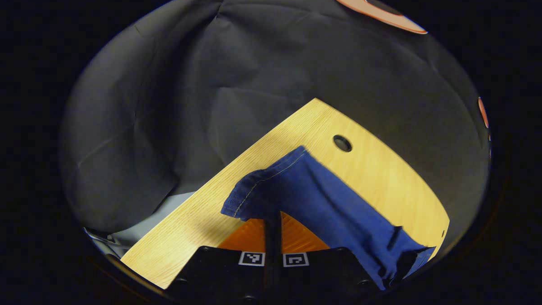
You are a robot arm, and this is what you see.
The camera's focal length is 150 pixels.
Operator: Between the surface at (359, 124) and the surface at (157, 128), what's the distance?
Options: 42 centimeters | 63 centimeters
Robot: 63 centimeters
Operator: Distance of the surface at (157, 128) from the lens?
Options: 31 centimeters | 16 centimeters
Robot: 31 centimeters
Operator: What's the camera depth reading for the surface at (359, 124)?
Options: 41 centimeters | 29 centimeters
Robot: 41 centimeters
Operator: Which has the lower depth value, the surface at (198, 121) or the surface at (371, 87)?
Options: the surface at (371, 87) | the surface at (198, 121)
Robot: the surface at (371, 87)
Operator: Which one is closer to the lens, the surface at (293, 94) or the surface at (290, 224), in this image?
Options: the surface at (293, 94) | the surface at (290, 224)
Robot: the surface at (290, 224)
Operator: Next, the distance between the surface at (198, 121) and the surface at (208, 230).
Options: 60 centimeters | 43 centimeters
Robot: 43 centimeters
